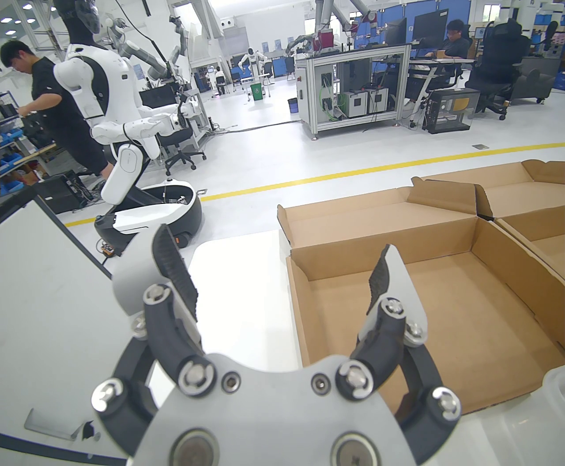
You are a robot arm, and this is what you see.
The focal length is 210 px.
Operator: Check whether the spot at pixel 304,237 lies at a greater depth than the spot at pixel 244,3.
Robot: No.
Operator: How much distance separates the camera from the spot at pixel 232,87? Use metres.
Robot: Roughly 5.90 m.
Operator: Estimate the camera's range to the spot at pixel 156,187. Use metres.
Robot: Roughly 1.69 m.
Operator: How far into the scene is the spot at pixel 136,203, counting from the camera? Use metres.
Robot: Roughly 1.54 m.
